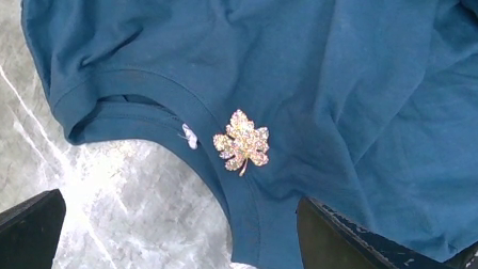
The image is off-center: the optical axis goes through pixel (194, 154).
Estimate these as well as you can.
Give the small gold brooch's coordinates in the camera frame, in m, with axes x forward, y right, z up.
(0.300, 0.036, 0.008)
